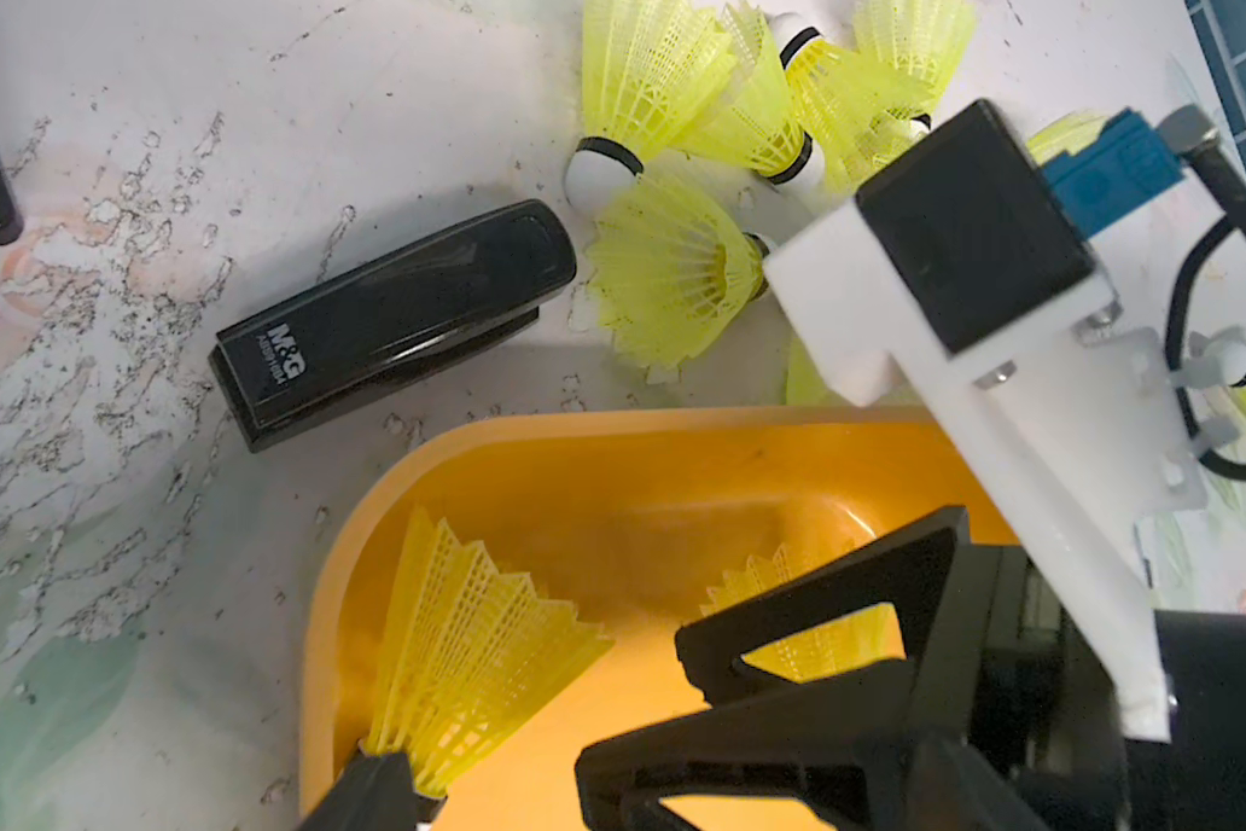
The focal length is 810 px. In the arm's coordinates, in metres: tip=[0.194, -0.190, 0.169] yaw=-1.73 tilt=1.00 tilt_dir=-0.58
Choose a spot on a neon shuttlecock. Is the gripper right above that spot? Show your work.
Neon shuttlecock: at (658, 62)
Spot straight below the gripper: (387, 720)
Gap right in the image ≈ 0.071 m
Gap up in the image ≈ 0.201 m
Image right, in the arm's axes = (cos(yaw), sin(yaw)) = (cos(-1.73), sin(-1.73)) = (-0.159, -0.987)
Image up, in the arm's axes = (-sin(yaw), cos(yaw)) = (0.987, -0.159)
Move = gap right × image right + gap up × image up = 0.071 × (-0.159, -0.987) + 0.201 × (0.987, -0.159) = (0.187, -0.102) m
New position = tip + move = (0.194, -0.190) + (0.187, -0.102) = (0.381, -0.292) m
Length of the move = √(0.187² + (-0.102)²) = 0.213 m
Lined up (within 0.02 m)? 0.213 ≥ 0.02, so no
